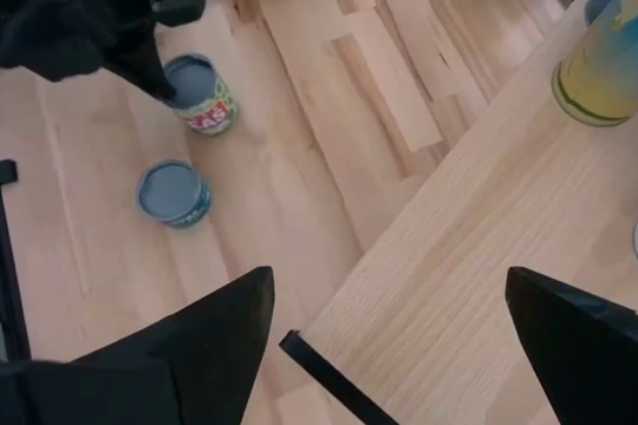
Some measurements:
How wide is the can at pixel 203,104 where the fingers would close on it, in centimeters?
5.6cm.
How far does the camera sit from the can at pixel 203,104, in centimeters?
38.4cm.
